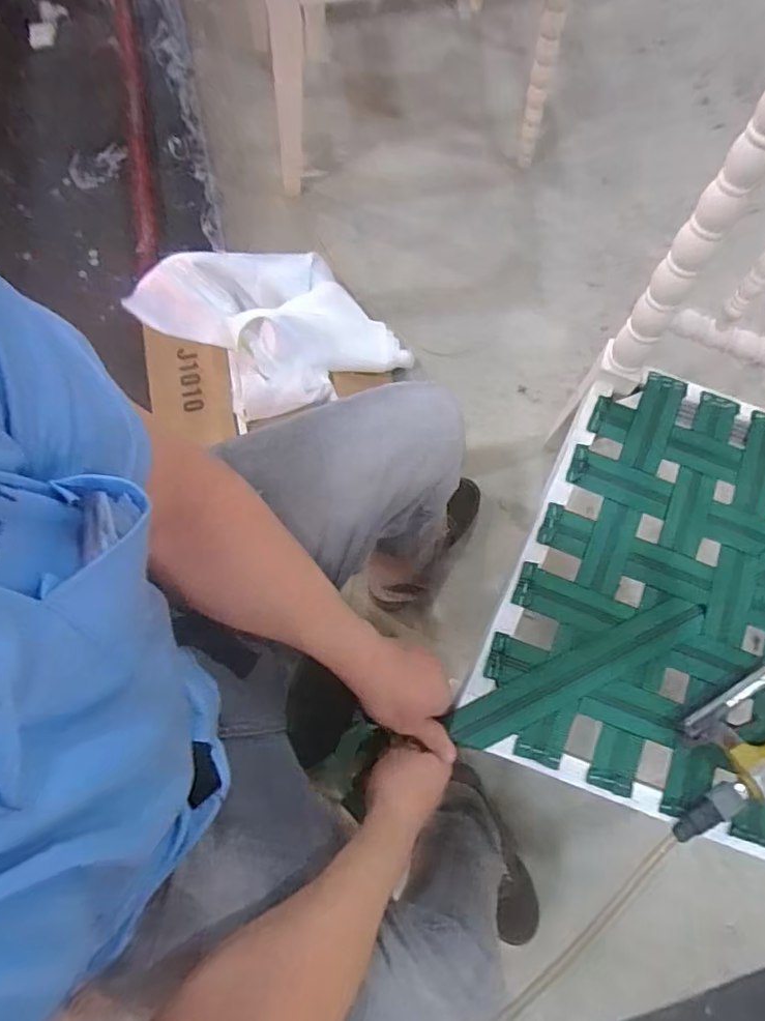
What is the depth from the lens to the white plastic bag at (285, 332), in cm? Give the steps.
Edges: (123, 302), (413, 364)
True size parallel to the image plane ~ 51.1 cm
Size in pixels = sqrt((413 - 123)**2 + (364 - 302)**2) = 297 px
Focal length ~ 580 px
Distance = focal length * true size / size in pixels = 580 * 51.1 / 297 = 99.8 cm
